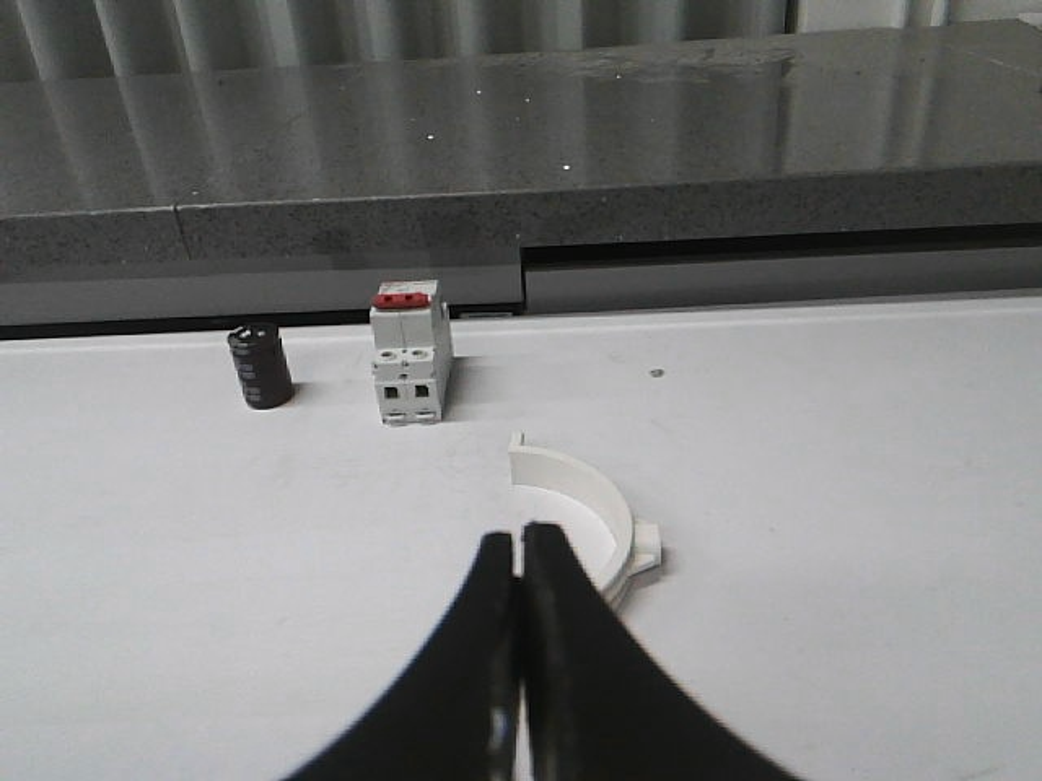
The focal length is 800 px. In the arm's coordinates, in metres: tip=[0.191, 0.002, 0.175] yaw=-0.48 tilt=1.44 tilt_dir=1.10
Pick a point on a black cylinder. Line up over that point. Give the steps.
Black cylinder: pixel (254, 342)
Spot straight below the gripper: below the image
Gap right in the image ≈ -0.169 m
Gap up in the image ≈ 0.333 m
Image right, in the arm's axes = (cos(yaw), sin(yaw)) = (cos(-0.48), sin(-0.48)) = (0.887, -0.462)
Image up, in the arm's axes = (-sin(yaw), cos(yaw)) = (0.462, 0.887)
Move = gap right × image right + gap up × image up = -0.169 × (0.887, -0.462) + 0.333 × (0.462, 0.887) = (0.004, 0.373) m
New position = tip + move = (0.191, 0.002) + (0.004, 0.373) = (0.195, 0.375) m
Length of the move = √(0.004² + 0.373²) = 0.373 m
Lined up already (within 0.02 m)? 0.373 ≥ 0.02, so no
